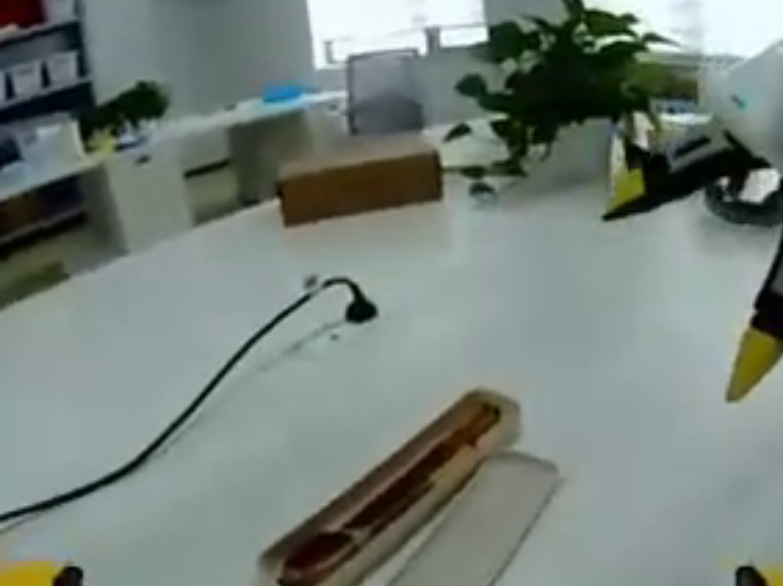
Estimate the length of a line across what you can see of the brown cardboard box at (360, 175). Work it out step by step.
Real size ≈ 28.7 cm
Endpoints: (280, 190), (438, 161)
Size in pixels = √((438 - 280)² + (190 - 161)²) = 161 px
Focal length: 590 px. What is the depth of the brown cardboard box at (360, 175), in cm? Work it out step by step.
Distance = focal length × real size / size in pixels = 590 × 28.7 / 161 = 105.2 cm
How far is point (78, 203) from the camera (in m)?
4.102
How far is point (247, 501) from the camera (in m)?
0.420
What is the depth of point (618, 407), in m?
0.481
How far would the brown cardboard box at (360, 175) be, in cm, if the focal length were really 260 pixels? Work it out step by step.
Distance = focal length × real size / size in pixels = 260 × 28.7 / 161 = 46.3 cm
